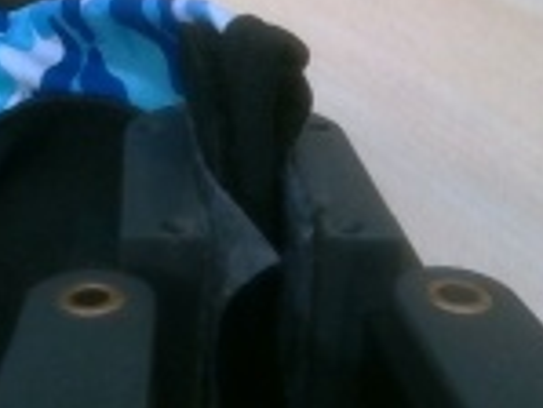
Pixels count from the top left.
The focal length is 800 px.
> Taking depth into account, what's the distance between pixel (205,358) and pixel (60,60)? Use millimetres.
50
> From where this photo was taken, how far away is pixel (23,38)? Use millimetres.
111
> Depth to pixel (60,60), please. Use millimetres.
106
